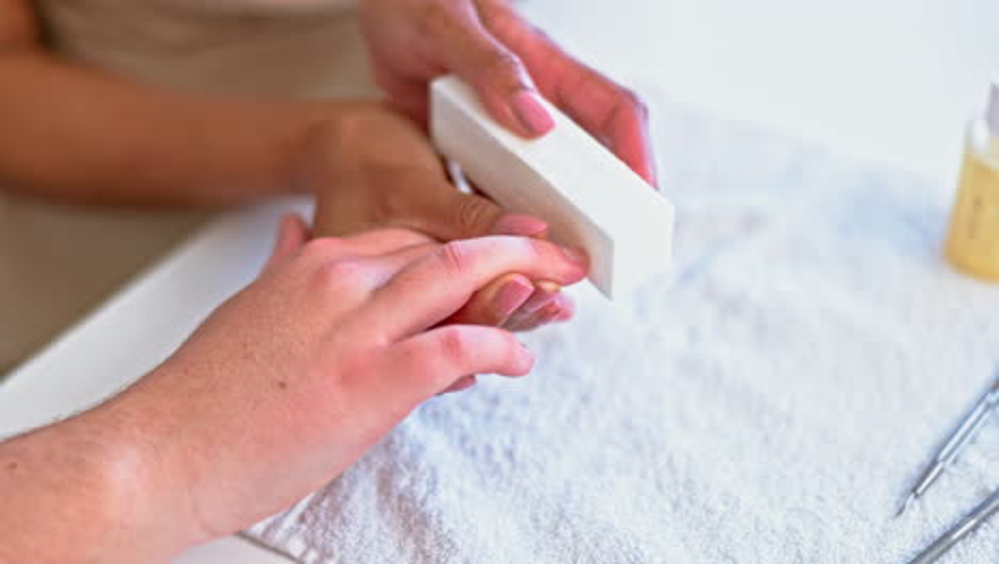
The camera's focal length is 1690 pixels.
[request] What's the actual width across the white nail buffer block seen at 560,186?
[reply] 3.0 cm.
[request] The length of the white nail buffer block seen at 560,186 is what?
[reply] 9.0 cm.
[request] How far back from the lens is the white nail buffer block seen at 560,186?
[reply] 52.4 cm.
